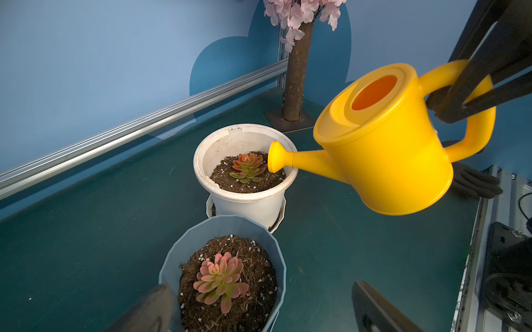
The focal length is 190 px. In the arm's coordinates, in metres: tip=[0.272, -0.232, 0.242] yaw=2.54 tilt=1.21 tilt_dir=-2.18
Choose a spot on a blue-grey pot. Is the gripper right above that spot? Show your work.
Blue-grey pot: pixel (222, 225)
Where the gripper would land: below the image
Gap right in the image ≈ -0.052 m
Gap up in the image ≈ 0.100 m
Image right, in the arm's axes = (cos(yaw), sin(yaw)) = (cos(2.54), sin(2.54)) = (-0.824, 0.566)
Image up, in the arm's axes = (-sin(yaw), cos(yaw)) = (-0.566, -0.824)
Move = gap right × image right + gap up × image up = -0.052 × (-0.824, 0.566) + 0.100 × (-0.566, -0.824) = (-0.014, -0.112) m
Target = tip + move = (0.272, -0.232) + (-0.014, -0.112) = (0.258, -0.344) m
Length of the move = √((-0.014)² + (-0.112)²) = 0.113 m
Lined up (within 0.02 m)? 0.113 ≥ 0.02, so no
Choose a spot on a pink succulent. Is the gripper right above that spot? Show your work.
Pink succulent: pixel (219, 274)
Where the gripper would land: below the image
Gap right in the image ≈ -0.049 m
Gap up in the image ≈ 0.043 m
Image right, in the arm's axes = (cos(yaw), sin(yaw)) = (cos(2.54), sin(2.54)) = (-0.824, 0.566)
Image up, in the arm's axes = (-sin(yaw), cos(yaw)) = (-0.566, -0.824)
Move = gap right × image right + gap up × image up = -0.049 × (-0.824, 0.566) + 0.043 × (-0.566, -0.824) = (0.016, -0.063) m
Target = tip + move = (0.272, -0.232) + (0.016, -0.063) = (0.288, -0.295) m
Length of the move = √(0.016² + (-0.063)²) = 0.065 m
Lined up (within 0.02 m)? 0.065 ≥ 0.02, so no
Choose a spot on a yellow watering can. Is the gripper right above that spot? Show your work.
Yellow watering can: pixel (375, 134)
Where the gripper would land: below the image
Gap right in the image ≈ 0.094 m
Gap up in the image ≈ 0.102 m
Image right, in the arm's axes = (cos(yaw), sin(yaw)) = (cos(2.54), sin(2.54)) = (-0.824, 0.566)
Image up, in the arm's axes = (-sin(yaw), cos(yaw)) = (-0.566, -0.824)
Move = gap right × image right + gap up × image up = 0.094 × (-0.824, 0.566) + 0.102 × (-0.566, -0.824) = (-0.135, -0.031) m
Target = tip + move = (0.272, -0.232) + (-0.135, -0.031) = (0.137, -0.263) m
Length of the move = √((-0.135)² + (-0.031)²) = 0.139 m
Lined up (within 0.02 m)? 0.139 ≥ 0.02, so no
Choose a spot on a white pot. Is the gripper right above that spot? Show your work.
White pot: pixel (246, 137)
Where the gripper would land: below the image
Gap right in the image ≈ -0.028 m
Gap up in the image ≈ 0.258 m
Image right, in the arm's axes = (cos(yaw), sin(yaw)) = (cos(2.54), sin(2.54)) = (-0.824, 0.566)
Image up, in the arm's axes = (-sin(yaw), cos(yaw)) = (-0.566, -0.824)
Move = gap right × image right + gap up × image up = -0.028 × (-0.824, 0.566) + 0.258 × (-0.566, -0.824) = (-0.123, -0.228) m
Target = tip + move = (0.272, -0.232) + (-0.123, -0.228) = (0.149, -0.460) m
Length of the move = √((-0.123)² + (-0.228)²) = 0.259 m
Lined up (within 0.02 m)? 0.259 ≥ 0.02, so no
